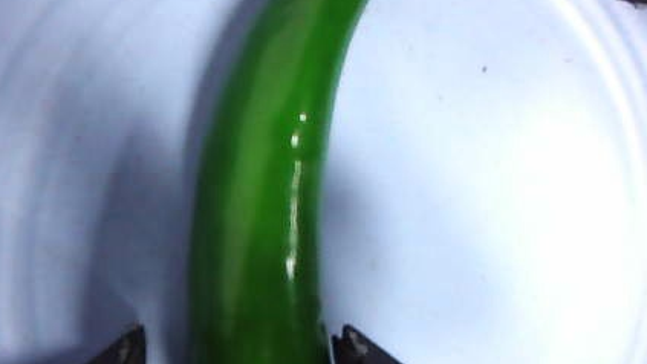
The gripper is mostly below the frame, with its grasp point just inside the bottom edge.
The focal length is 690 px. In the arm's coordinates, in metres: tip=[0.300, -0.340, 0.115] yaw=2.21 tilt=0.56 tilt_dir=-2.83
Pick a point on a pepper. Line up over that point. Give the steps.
Pepper: pixel (279, 193)
Where the gripper would land: (242, 350)
Error right in the picture: about 0.003 m
Error up in the picture: about 0.028 m
Picture right, in the arm's axes = (cos(yaw), sin(yaw)) = (cos(2.21), sin(2.21)) = (-0.597, 0.803)
Picture up, in the arm's axes = (-sin(yaw), cos(yaw)) = (-0.803, -0.597)
Move = error right * picture right + error up * picture up = 0.003 * (-0.597, 0.803) + 0.028 * (-0.803, -0.597) = (-0.024, -0.014) m
New position = tip + move = (0.300, -0.340) + (-0.024, -0.014) = (0.276, -0.354) m
Distance to move = sqrt((-0.024)^2 + (-0.014)^2) = 0.028 m
Lined up before moving (within 0.02 m)? 0.028 >= 0.02, so no
